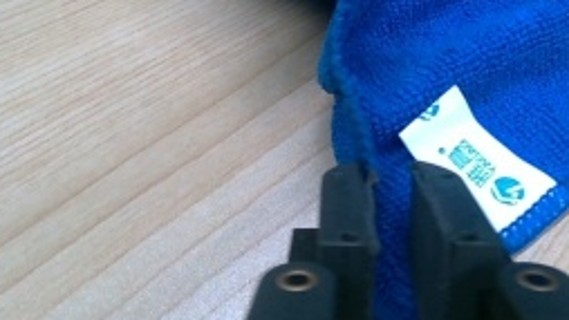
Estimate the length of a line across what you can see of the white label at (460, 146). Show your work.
Physical size ≈ 3.0 cm
Edges: (425, 112), (525, 209)
Size in the image = √((525 - 425)² + (209 - 112)²) = 139 px
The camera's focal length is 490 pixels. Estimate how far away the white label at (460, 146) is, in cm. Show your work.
Depth = focal length · physical size / size in the image = 490 · 3.0 / 139 = 10.6 cm
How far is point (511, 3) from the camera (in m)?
0.13
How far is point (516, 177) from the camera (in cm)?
10.3
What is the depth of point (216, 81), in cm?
13.5
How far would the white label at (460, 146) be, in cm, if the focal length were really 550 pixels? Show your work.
Depth = focal length · physical size / size in the image = 550 · 3.0 / 139 = 11.9 cm
